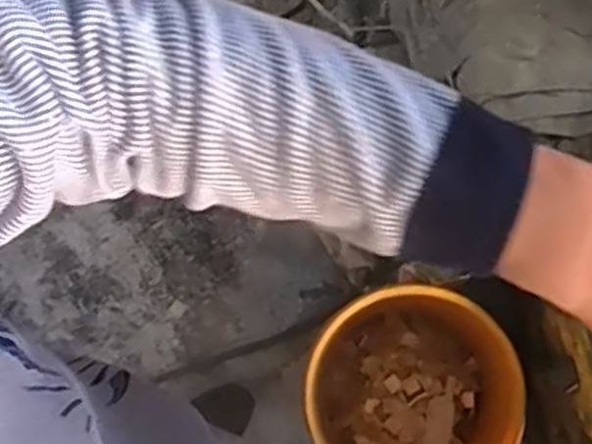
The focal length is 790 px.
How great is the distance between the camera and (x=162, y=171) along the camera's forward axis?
34.8 cm

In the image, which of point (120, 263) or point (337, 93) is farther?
point (120, 263)

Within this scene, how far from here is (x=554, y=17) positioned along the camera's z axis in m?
1.201

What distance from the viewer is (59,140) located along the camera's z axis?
1.031ft

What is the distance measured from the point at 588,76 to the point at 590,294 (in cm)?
93.5

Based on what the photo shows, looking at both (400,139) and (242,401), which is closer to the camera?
(400,139)

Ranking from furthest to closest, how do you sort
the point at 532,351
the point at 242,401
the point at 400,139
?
the point at 242,401
the point at 532,351
the point at 400,139

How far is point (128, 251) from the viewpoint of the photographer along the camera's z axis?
1432 millimetres

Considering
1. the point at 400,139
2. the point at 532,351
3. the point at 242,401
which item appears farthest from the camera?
the point at 242,401

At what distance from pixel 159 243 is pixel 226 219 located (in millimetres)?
127

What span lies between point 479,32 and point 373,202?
40.20 inches

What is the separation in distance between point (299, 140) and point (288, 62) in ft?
0.107

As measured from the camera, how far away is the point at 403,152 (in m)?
0.319

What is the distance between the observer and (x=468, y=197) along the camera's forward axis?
1.053 feet

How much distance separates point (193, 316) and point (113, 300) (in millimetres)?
143

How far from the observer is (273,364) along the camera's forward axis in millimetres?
1389

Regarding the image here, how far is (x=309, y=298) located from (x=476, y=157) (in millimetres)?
1064

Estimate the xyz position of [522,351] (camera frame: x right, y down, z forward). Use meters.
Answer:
(0.336, 0.190, 1.144)

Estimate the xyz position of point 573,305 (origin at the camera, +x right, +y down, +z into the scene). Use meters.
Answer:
(0.116, 0.035, 0.323)

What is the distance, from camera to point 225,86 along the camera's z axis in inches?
12.73

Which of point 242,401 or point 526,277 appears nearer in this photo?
point 526,277

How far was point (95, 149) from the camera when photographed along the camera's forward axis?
0.332 meters

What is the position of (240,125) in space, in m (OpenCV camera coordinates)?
(-0.022, -0.040, 0.325)
